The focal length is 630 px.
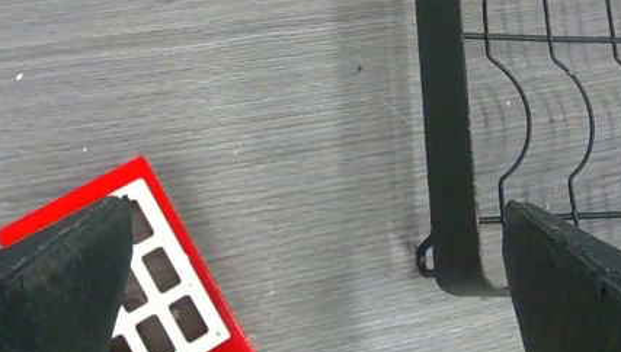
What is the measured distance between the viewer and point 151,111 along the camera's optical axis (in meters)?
0.293

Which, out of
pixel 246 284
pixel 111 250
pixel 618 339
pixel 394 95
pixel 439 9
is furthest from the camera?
pixel 394 95

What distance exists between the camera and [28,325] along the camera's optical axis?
101 mm

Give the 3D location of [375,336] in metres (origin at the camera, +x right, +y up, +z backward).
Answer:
(0.030, -0.073, -0.289)

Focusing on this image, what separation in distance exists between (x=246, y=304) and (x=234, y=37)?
0.127 metres

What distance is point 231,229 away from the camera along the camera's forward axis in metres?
0.288

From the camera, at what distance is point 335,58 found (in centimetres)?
31.1

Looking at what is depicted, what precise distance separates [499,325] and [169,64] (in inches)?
7.84

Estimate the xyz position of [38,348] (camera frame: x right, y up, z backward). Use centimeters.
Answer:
(-4.4, -2.8, -10.5)

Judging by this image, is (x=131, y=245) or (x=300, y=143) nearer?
(x=131, y=245)

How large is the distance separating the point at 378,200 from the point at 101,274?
0.185m

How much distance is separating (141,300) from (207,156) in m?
0.076

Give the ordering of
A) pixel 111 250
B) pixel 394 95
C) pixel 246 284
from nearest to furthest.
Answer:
pixel 111 250, pixel 246 284, pixel 394 95

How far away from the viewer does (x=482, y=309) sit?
298 mm

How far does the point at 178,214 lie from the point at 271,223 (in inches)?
1.66

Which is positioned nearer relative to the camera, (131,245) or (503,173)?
(131,245)

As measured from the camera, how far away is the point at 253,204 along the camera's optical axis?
292 mm

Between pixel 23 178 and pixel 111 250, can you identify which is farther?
pixel 23 178

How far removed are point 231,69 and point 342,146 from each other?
65mm

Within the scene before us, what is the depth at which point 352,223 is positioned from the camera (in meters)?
0.297

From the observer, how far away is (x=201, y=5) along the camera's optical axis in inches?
12.04

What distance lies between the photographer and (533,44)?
0.328 m

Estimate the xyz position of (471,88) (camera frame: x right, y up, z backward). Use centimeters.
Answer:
(8.3, 4.5, -31.8)
